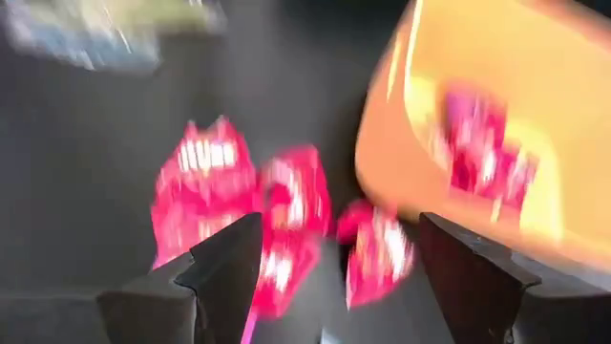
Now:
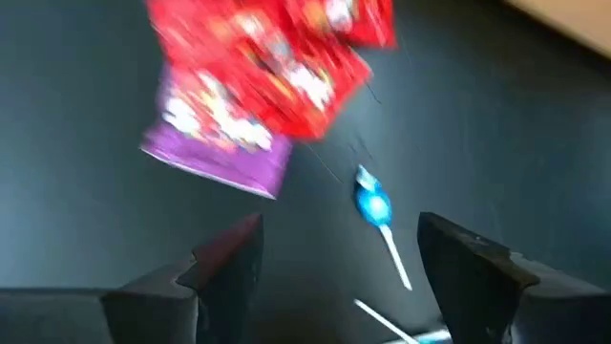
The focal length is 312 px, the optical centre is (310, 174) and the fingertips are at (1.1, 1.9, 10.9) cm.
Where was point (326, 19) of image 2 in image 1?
[286, 223]
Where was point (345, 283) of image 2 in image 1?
out of view
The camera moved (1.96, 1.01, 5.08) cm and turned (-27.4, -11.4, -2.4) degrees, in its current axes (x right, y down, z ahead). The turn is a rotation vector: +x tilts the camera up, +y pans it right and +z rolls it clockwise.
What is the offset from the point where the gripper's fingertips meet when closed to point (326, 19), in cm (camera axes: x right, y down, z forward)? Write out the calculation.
In image 1: (286, 223)
Lens distortion: small
With the camera's turn undone = (286, 223) rotated by (27.4, 11.4, 2.4) degrees = (351, 69)
Parallax in y = 69 - 19 = 50 px
Pixels from centre = 69 - 174 = -105 px
Depth = (focal length * move down - pixels from centre * move ahead) / parallax = (312 * 1.01 - (-105) * 5.08) / 50 = (315.12 - (-533.4)) / 50 = 848.52 / 50 = 17.0 cm
Right of the camera = (x - centre x) * depth / focal length = (326 - 310) * 17.0 / 312 = 0.9 cm
Down from the camera = (y - centre y) * depth / focal length = (19 - 174) * 17.0 / 312 = -8.4 cm
Offset = (right, down, depth) - fingertips = (0.9, -8.4, 17.0) - (1.1, 1.9, 10.9) = (-0.2, -10.3, 6.1) cm
Would the fingertips close on that exact spot? no
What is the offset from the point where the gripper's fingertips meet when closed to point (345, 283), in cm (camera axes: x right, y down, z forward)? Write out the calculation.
In image 1: out of view, so can't triangulate
Estimated depth ~ 20.7 cm
Right of the camera = (x - centre x) * depth / focal length = (345 - 310) * 20.7 / 312 = 2.3 cm
Down from the camera = (y - centre y) * depth / focal length = (283 - 174) * 20.7 / 312 = 7.2 cm
Offset = (right, down, depth) - fingertips = (2.3, 7.2, 20.7) - (1.1, 1.9, 10.9) = (1.2, 5.3, 9.8) cm
Would the fingertips close on that exact spot? no
